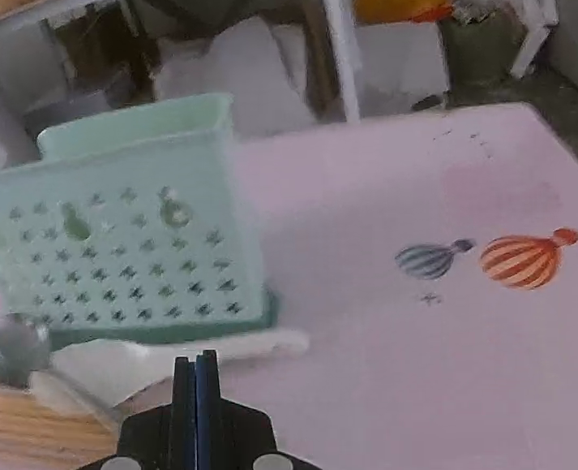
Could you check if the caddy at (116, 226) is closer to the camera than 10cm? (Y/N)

N

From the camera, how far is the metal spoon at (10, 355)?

28.9cm.

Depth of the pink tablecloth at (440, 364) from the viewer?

I'd say 26.8cm.

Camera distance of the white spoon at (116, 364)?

30.1cm.

